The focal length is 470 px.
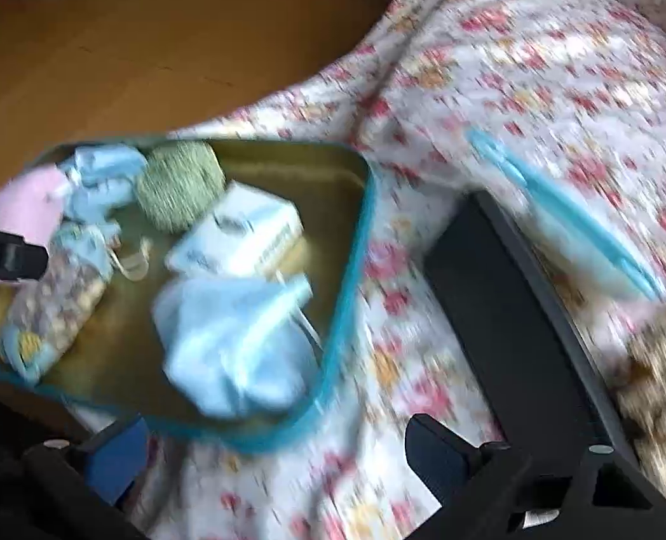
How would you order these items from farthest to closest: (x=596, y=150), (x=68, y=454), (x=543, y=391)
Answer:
(x=596, y=150)
(x=543, y=391)
(x=68, y=454)

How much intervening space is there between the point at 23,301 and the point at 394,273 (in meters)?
0.25

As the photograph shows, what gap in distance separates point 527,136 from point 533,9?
24.2 cm

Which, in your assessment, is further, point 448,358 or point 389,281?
point 389,281

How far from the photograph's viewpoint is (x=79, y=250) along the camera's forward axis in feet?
0.95

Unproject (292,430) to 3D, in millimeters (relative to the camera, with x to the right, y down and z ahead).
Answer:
(-18, 76, 217)

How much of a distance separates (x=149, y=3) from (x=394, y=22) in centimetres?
118.3

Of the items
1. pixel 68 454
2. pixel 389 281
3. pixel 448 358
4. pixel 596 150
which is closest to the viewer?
pixel 68 454

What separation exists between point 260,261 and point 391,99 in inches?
8.19

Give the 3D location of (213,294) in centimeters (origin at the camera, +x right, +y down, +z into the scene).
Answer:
(-6.3, 1.3, 24.4)

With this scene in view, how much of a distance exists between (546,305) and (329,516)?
145 mm

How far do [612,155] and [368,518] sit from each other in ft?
1.09

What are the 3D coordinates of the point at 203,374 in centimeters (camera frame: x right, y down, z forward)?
(-6.2, 5.1, 21.9)

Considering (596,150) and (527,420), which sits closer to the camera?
(527,420)

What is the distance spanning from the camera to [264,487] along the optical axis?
22.5 centimetres

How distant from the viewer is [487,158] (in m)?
0.27

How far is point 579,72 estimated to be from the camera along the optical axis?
1.300 ft

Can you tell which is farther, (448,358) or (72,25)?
(72,25)

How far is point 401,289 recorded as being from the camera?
283mm

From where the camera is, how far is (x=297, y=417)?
21.6 cm

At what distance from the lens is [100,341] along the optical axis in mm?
294

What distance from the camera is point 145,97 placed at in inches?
42.01

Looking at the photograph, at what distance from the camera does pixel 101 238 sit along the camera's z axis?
1.011 feet
